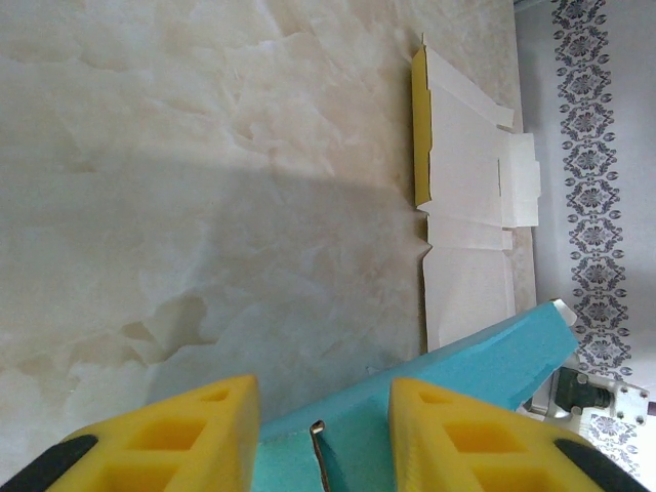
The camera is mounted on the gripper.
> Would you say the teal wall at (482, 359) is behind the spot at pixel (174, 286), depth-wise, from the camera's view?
No.
